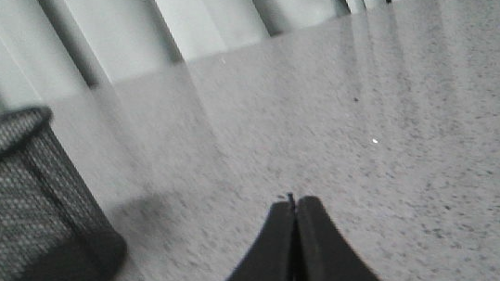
> Forward gap along the gripper's axis between gripper tips and the bucket at (37, 222)? In millimetres, please.
That'd be 102 millimetres.
> Must the end effector translate rightward to align with the bucket at (37, 222)? Reply YES or NO.
NO
